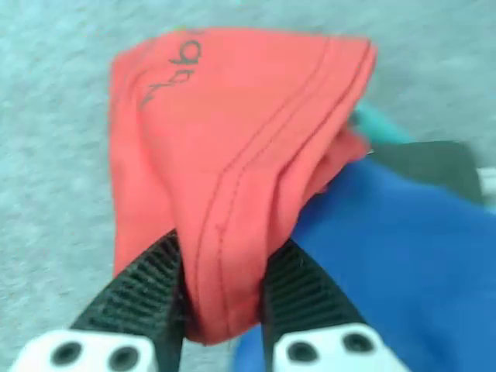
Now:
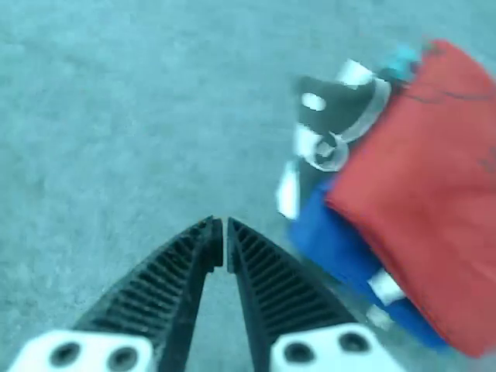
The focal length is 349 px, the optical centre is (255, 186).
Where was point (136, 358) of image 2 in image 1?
on the gripper
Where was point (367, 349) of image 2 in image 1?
on the gripper
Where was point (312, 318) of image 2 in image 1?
on the gripper
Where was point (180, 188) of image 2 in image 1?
hidden
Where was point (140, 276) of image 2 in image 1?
on the gripper
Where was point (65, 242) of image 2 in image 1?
out of view
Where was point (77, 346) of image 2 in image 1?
on the gripper
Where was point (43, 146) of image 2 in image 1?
out of view
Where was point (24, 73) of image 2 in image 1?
out of view
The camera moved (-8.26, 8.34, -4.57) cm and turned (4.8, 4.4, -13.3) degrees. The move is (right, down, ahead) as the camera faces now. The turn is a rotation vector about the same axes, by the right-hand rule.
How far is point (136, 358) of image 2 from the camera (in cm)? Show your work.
In image 1: it moves with the camera, so can't triangulate
Depth ≈ 7.3 cm
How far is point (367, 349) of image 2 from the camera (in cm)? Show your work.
In image 1: it moves with the camera, so can't triangulate
Depth ≈ 7.7 cm
